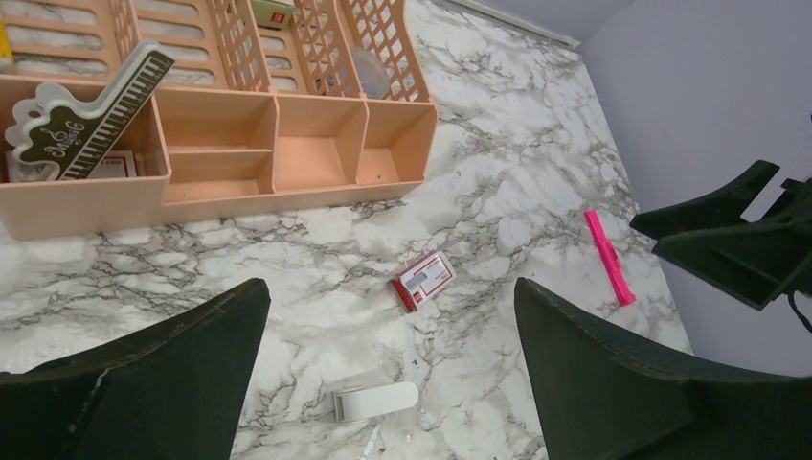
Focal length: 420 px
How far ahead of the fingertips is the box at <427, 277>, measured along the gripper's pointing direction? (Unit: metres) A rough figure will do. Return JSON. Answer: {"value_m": 0.16}
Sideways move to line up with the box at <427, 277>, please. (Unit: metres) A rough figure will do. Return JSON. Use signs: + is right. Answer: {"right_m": 0.03}
